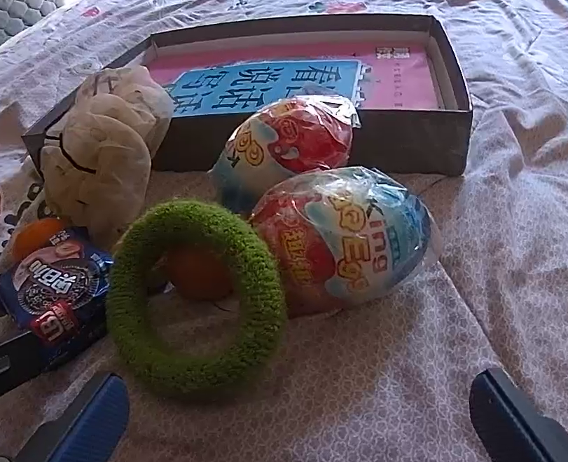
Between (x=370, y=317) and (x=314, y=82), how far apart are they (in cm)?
22.3

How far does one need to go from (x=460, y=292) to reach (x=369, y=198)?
5.9 cm

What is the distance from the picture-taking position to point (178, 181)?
0.252 meters

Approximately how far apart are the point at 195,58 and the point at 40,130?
18.9cm

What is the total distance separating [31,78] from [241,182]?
41.9cm

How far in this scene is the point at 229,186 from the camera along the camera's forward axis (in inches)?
7.67

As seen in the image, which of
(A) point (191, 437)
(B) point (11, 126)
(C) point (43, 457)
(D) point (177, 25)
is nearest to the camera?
(C) point (43, 457)

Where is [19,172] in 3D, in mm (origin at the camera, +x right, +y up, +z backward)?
(-210, 49, -294)

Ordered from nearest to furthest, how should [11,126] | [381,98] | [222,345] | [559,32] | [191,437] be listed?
[191,437]
[222,345]
[381,98]
[11,126]
[559,32]

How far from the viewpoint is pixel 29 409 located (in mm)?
151

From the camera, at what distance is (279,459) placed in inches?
5.11

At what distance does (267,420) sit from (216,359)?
29mm

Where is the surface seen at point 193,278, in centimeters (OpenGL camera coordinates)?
(-3.9, -2.0, -18.1)

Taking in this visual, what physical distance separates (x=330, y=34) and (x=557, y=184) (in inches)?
10.73

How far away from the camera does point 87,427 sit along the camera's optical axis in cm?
8.3

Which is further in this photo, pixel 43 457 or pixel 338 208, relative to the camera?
pixel 338 208

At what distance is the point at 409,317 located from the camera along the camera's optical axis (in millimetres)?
164

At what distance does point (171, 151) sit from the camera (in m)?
0.253

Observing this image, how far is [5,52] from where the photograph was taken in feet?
1.976

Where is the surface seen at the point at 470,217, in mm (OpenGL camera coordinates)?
(91, 7, -197)

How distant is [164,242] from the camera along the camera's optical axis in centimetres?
16.4

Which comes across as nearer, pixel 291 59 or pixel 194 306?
pixel 194 306

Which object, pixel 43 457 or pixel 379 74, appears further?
pixel 379 74
